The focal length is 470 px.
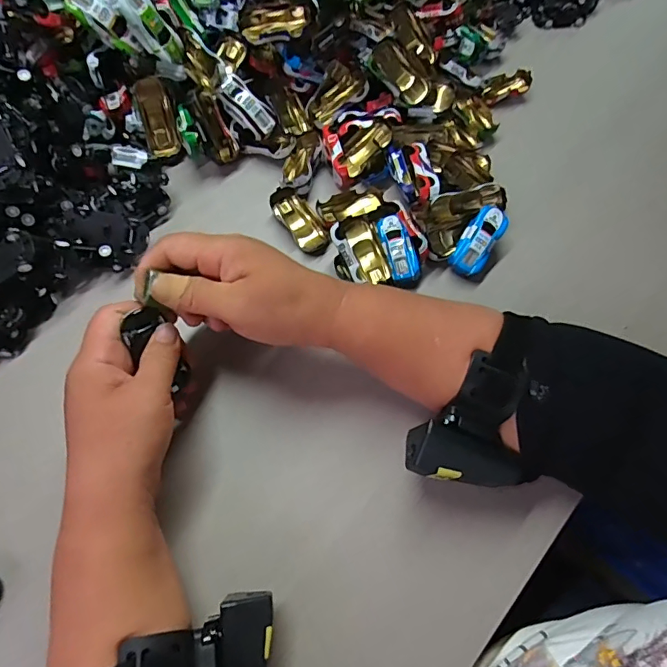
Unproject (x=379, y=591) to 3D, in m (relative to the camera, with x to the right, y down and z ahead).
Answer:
(0.030, 0.170, 0.313)

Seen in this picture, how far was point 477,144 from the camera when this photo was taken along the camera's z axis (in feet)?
1.542

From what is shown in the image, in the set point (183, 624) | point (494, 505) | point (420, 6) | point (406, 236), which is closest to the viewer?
point (183, 624)

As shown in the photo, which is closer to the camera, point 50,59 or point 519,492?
point 519,492

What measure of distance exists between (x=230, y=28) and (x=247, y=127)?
0.297ft

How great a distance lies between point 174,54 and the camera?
0.419 m

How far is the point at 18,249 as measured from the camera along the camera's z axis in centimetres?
34.5

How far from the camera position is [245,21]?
1.405 feet

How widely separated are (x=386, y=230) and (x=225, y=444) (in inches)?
8.74

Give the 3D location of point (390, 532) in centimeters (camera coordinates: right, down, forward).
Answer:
(3.9, 13.7, 32.7)

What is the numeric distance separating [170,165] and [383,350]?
11.53 inches

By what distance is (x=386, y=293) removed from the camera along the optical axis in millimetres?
315

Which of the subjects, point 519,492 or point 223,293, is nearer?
point 223,293

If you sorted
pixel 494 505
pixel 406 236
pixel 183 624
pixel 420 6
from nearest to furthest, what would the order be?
1. pixel 183 624
2. pixel 494 505
3. pixel 406 236
4. pixel 420 6

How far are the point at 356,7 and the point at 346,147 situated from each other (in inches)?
5.16

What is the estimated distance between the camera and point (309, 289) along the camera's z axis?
0.303 meters

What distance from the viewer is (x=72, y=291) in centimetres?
39.7

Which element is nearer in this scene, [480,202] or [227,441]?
[227,441]

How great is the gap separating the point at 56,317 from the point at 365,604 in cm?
32.1

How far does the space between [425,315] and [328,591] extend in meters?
0.193

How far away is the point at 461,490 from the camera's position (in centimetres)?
34.5

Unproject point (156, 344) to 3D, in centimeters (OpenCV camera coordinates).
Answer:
(-11.8, 0.7, 31.6)

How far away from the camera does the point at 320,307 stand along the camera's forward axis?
30.2cm
